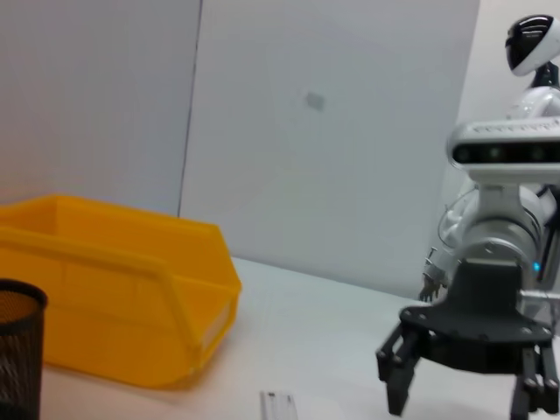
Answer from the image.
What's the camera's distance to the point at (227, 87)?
0.83 m
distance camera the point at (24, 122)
0.52 m
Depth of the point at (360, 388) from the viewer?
0.52 m
